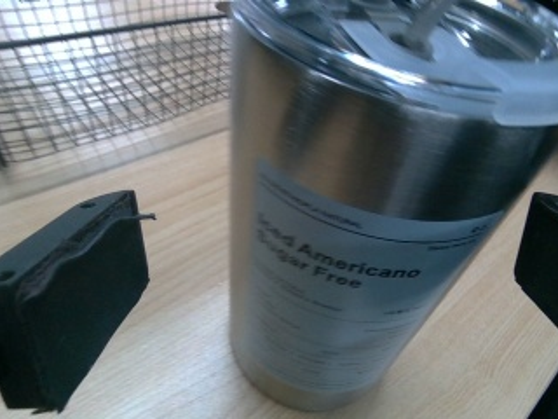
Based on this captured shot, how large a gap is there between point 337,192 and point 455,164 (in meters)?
0.025

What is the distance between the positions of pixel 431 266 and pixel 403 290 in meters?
0.012

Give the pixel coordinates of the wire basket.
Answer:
(75,79)

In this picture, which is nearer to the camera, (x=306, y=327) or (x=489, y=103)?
(x=489, y=103)

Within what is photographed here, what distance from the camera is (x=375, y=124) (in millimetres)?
70

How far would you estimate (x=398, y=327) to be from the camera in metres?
0.122

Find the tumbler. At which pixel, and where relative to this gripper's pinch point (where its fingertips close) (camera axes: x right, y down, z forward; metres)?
[374, 201], offset (0.003, -0.004, -0.029)

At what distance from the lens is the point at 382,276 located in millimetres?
99

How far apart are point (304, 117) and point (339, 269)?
0.043 meters

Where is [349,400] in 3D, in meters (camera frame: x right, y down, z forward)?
(0.033, 0.088, 0.172)

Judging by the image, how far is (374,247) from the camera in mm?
91

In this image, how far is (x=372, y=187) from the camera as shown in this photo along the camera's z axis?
7.9cm

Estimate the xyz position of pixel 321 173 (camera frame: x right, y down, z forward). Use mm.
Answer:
(9, -8, 82)

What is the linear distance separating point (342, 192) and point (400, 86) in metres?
0.026

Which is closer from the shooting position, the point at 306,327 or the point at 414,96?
the point at 414,96

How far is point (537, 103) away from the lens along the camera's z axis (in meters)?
0.067

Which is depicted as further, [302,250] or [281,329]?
[281,329]

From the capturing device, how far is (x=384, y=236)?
88 mm

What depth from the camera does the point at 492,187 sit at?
0.079 meters
